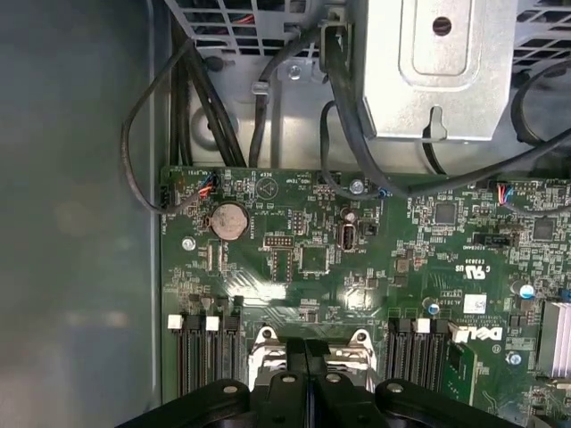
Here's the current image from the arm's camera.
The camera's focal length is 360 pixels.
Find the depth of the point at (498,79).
Roughly 11.5 centimetres.
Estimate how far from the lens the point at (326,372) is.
It's roughly 11.7 centimetres from the lens.
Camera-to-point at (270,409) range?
I'd estimate 9.1 centimetres.
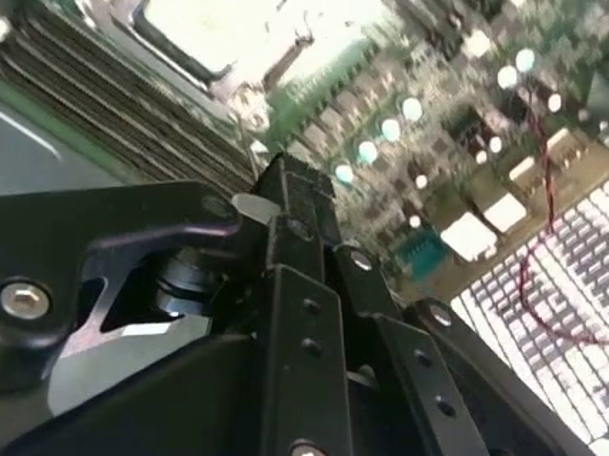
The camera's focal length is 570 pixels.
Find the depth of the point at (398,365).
Roughly 9.3 centimetres.
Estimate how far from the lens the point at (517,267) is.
It's roughly 25.5 centimetres from the lens.
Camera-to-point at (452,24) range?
I'd estimate 23.2 centimetres.
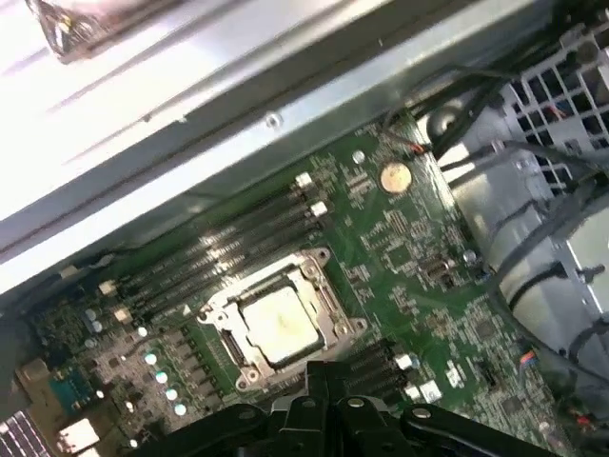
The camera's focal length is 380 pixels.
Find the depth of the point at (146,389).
Roughly 27.2 centimetres.
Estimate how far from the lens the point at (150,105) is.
It's roughly 28.1 centimetres from the lens.
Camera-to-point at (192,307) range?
I'd estimate 26.6 centimetres.
